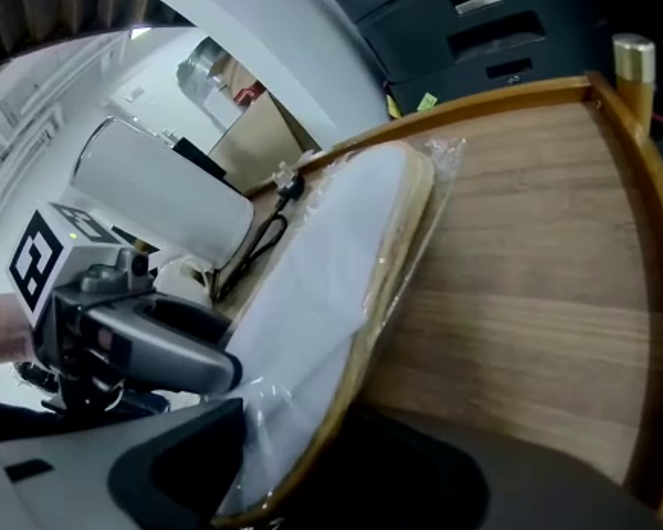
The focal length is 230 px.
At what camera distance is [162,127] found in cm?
240.8

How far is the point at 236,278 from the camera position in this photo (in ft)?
0.881

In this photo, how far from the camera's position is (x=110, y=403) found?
4.24 inches

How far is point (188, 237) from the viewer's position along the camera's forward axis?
29.4 centimetres

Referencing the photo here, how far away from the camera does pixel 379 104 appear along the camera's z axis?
761 millimetres

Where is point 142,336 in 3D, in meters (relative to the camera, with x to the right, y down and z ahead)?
(-0.100, 0.037, 0.096)

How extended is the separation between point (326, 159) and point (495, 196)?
7.56 inches

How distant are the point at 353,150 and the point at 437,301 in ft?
0.608

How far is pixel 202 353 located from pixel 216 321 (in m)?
0.074

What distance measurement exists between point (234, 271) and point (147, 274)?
11.0cm

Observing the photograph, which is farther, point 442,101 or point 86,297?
point 442,101

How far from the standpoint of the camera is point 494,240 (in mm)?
107

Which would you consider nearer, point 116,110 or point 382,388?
point 382,388

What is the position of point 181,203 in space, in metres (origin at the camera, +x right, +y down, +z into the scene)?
(-0.203, -0.090, 0.278)

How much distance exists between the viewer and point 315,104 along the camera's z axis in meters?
0.550

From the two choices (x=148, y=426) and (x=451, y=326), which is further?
(x=451, y=326)

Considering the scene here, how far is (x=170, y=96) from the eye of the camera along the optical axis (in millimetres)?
2401

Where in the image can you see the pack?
[332, 278]
